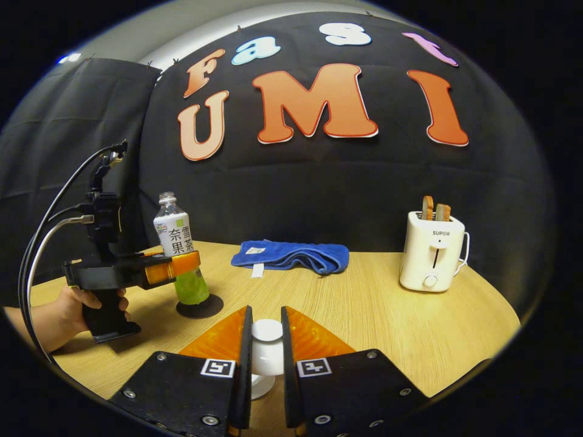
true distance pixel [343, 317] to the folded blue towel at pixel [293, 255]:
0.236 meters
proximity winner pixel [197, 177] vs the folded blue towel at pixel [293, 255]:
the folded blue towel at pixel [293, 255]
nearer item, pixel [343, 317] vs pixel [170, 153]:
pixel [343, 317]
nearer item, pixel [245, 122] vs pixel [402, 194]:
pixel [402, 194]
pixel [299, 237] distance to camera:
0.586 meters
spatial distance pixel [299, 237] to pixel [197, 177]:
0.456 meters
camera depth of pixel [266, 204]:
0.591 meters
